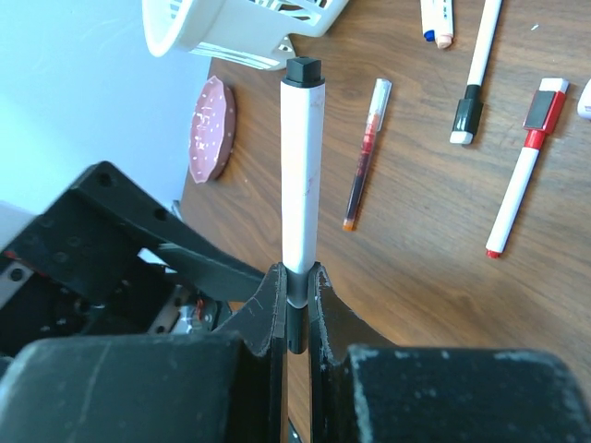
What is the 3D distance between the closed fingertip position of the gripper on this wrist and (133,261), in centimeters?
10.8

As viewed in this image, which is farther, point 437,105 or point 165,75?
point 165,75

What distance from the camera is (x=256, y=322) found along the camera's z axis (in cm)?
8.5

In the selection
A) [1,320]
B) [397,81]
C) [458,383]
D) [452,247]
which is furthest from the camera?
[397,81]

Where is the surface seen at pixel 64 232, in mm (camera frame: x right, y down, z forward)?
(-117, 2, 177)

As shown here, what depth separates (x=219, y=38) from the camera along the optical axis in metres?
0.38

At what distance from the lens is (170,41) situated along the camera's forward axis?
363mm

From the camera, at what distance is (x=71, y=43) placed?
65.2 centimetres

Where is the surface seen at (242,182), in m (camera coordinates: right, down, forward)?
(-0.096, -0.071, 0.577)

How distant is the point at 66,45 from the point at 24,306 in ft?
2.20

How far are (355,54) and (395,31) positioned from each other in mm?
53

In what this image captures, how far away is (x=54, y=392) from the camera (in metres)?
0.03

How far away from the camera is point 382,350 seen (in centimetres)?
3.4

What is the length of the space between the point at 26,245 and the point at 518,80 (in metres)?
0.29

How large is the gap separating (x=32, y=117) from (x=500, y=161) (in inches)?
31.17

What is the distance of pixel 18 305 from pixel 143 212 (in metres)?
0.07

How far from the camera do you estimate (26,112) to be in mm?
667

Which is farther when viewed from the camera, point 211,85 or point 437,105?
point 211,85

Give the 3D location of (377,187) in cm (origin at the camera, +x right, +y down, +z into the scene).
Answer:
(6.8, -3.6, 33.3)

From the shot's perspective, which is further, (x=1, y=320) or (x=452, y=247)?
(x=452, y=247)

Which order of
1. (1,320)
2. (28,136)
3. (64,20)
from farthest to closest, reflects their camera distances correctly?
(28,136), (64,20), (1,320)

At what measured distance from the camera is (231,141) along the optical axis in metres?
0.61

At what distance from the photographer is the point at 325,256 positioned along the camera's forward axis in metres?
0.39

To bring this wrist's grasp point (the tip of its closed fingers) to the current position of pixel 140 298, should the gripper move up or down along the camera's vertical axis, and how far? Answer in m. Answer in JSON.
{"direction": "down", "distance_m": 0.024}

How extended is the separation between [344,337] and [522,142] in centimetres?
21.5

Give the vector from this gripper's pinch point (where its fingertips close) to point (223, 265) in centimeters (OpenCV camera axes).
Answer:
(-3.8, 0.1, 3.0)

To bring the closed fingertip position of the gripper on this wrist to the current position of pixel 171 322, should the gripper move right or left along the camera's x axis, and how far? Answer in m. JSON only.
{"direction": "left", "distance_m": 0.080}
